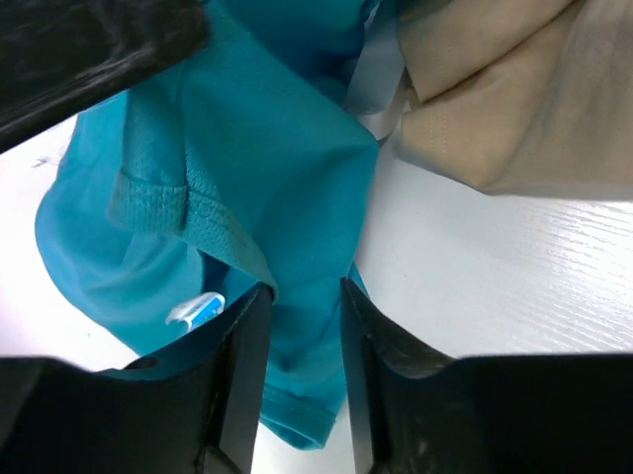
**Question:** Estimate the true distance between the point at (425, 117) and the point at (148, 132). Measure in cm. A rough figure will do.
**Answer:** 14

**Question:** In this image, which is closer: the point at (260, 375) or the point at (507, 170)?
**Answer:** point at (260, 375)

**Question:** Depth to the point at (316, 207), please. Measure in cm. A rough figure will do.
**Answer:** 19

